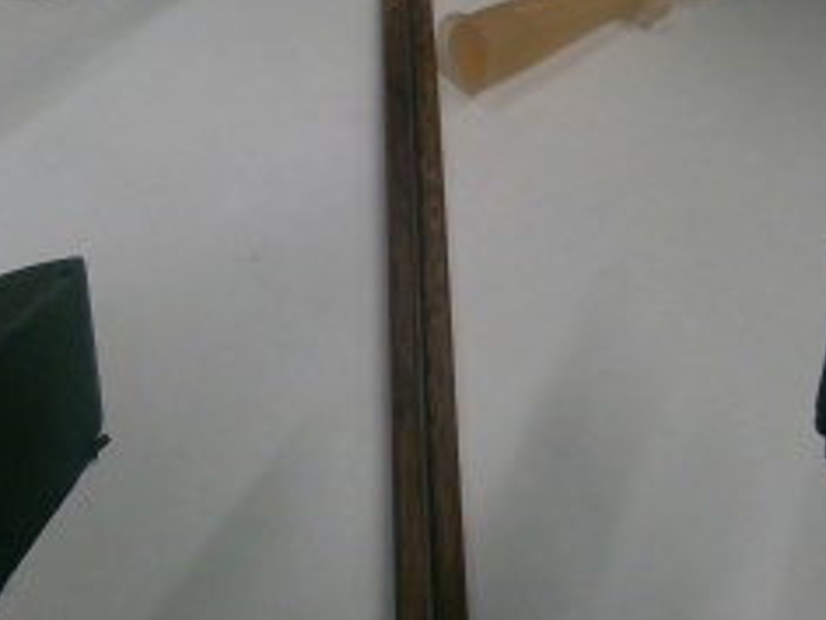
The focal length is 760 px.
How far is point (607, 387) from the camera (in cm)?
14.9
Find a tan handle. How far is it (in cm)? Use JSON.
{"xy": [498, 36], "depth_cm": 19.2}
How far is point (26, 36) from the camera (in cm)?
19.0
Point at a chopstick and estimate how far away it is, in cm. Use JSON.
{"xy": [435, 565], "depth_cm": 12.2}
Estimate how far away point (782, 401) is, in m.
0.153
